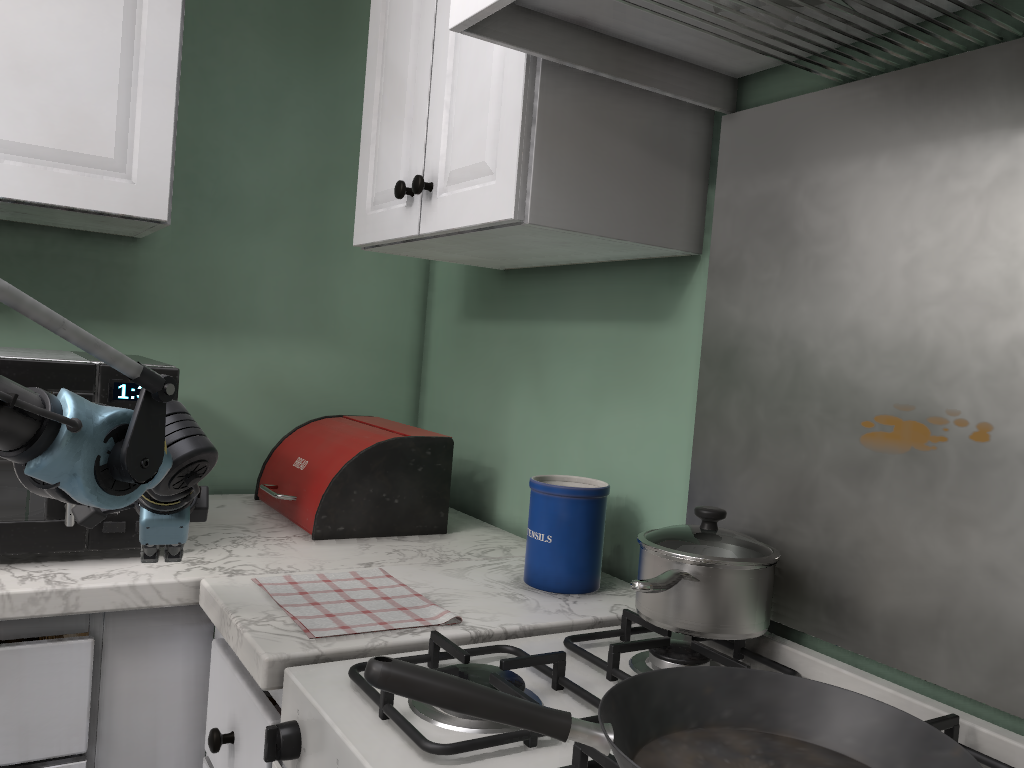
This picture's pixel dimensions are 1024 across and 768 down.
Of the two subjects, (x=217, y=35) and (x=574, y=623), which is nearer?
(x=574, y=623)

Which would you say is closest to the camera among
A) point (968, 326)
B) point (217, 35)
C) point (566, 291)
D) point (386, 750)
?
point (386, 750)

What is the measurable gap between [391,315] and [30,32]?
916 millimetres

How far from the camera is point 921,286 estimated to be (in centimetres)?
97.0

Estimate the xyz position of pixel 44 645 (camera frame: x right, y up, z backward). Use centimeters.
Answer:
(-61.7, -34.5, -113.4)

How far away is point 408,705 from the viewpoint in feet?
2.850

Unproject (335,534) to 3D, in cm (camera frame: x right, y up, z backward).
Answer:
(-30.9, -26.4, -150.4)

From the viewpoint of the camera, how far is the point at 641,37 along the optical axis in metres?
1.106

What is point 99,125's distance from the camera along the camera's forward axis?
54.04 inches

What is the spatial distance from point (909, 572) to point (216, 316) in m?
1.405

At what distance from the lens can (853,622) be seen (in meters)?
1.022

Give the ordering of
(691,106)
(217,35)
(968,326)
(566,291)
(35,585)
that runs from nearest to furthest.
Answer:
(968,326) < (35,585) < (691,106) < (566,291) < (217,35)

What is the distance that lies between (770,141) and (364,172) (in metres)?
0.732

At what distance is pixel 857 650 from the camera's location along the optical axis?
3.333 feet

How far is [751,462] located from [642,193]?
403 millimetres

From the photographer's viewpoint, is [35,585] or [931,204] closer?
[931,204]

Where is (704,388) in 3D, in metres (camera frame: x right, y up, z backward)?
(0.280, -0.007, -1.251)

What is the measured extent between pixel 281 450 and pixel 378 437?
0.299 m

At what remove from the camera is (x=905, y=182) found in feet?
3.258

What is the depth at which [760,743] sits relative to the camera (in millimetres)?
738

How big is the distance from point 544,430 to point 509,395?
0.145 m

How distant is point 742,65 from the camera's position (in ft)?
3.864

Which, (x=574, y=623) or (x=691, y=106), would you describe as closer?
(x=574, y=623)
